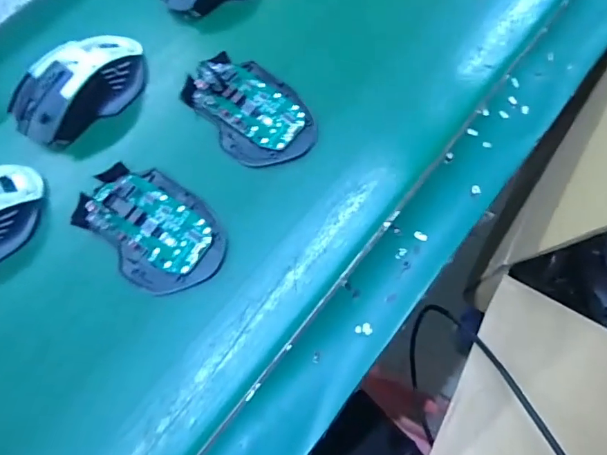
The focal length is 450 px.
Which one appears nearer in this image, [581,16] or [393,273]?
[393,273]

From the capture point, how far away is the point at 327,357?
308 millimetres

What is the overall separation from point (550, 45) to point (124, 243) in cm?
37.7

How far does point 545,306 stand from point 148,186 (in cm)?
35.3

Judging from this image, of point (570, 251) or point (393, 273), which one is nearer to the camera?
point (393, 273)

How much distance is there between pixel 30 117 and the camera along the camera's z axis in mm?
371

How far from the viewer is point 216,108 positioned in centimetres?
36.1

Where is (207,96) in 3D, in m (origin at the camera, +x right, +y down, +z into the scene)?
(-0.076, -0.107, 0.359)

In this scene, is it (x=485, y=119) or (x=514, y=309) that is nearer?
(x=485, y=119)

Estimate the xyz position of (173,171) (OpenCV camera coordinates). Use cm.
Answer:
(-10.1, -4.6, 36.0)

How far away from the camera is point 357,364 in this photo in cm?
30.6

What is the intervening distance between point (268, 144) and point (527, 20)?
0.833 feet

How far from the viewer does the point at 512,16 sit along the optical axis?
36.8 cm

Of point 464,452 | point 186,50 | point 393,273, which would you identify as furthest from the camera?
point 186,50

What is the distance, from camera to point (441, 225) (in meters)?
0.321

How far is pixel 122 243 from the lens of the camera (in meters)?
0.340

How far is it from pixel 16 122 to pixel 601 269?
2.003 ft

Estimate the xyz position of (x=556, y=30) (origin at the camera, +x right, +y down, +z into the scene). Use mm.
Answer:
(220, -171, 356)

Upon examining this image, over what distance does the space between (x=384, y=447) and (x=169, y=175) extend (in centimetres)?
31.5

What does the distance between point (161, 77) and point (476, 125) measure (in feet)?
0.881

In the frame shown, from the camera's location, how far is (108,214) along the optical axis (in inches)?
13.58

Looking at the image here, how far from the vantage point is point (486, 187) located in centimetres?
32.6

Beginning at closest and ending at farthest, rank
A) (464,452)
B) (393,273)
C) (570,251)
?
(393,273), (464,452), (570,251)
